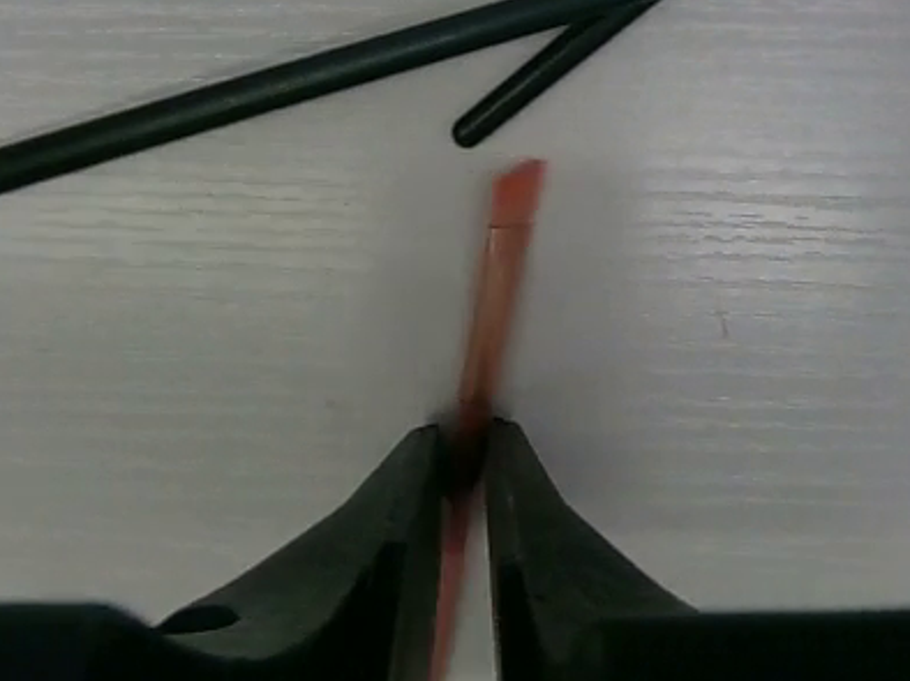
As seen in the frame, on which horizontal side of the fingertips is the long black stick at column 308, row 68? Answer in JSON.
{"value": "left"}
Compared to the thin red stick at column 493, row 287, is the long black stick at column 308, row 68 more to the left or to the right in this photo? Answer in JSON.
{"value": "left"}
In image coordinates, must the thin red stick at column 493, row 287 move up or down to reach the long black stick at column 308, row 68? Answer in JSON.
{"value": "up"}
